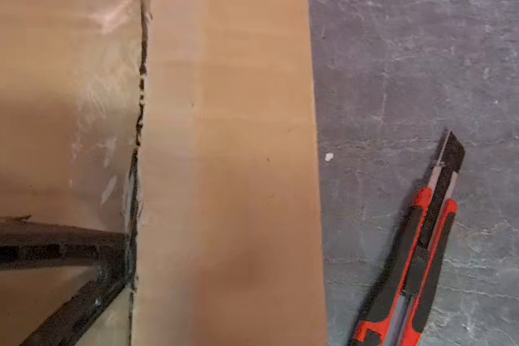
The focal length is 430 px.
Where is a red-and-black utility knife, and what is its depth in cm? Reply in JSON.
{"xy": [391, 324], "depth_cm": 29.9}
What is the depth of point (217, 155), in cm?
15.2
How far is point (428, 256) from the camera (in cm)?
30.6
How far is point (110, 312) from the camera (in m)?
0.14
